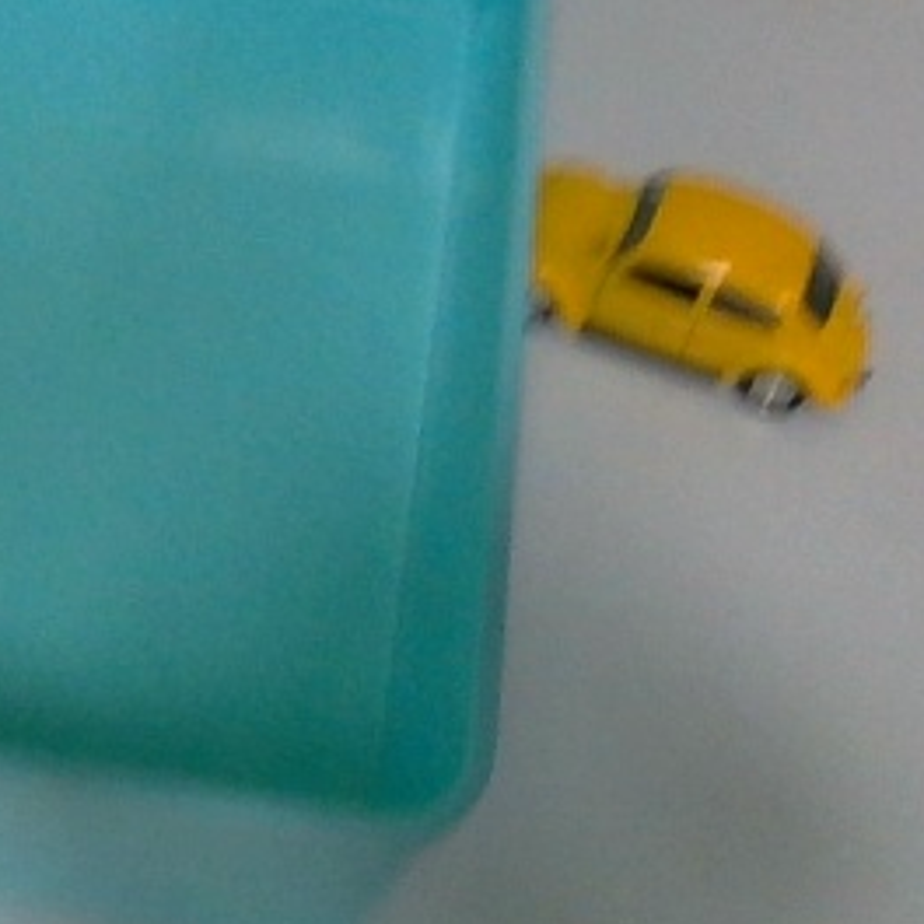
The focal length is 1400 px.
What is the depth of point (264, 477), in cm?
34.5
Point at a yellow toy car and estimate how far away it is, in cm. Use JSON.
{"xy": [684, 267], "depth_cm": 35.7}
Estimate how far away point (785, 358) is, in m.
0.358
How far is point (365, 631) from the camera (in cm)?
32.3
